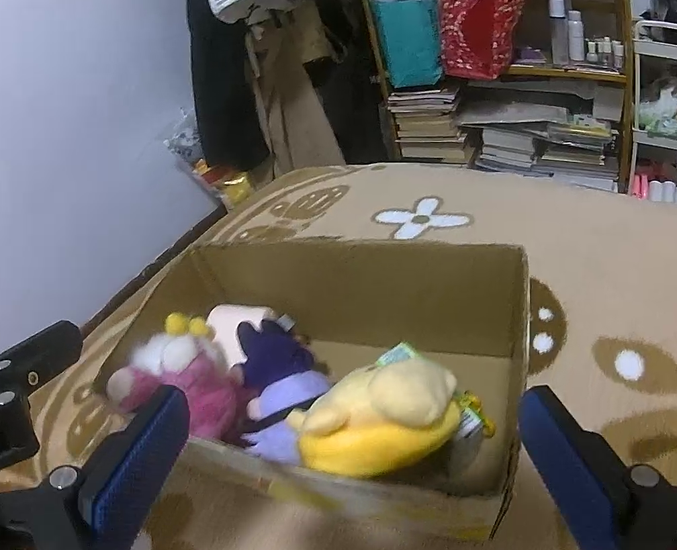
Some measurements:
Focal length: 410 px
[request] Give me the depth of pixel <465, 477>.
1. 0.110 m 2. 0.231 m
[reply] 2
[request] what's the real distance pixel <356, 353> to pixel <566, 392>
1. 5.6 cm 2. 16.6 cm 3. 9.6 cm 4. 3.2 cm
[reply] 2
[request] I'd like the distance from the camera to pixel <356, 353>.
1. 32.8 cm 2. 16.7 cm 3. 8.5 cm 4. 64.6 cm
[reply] 1
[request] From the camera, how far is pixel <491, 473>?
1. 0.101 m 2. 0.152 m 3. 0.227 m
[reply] 3
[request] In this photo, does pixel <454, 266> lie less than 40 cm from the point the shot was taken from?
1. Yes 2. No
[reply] 1
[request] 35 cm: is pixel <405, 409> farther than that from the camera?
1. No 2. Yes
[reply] 1
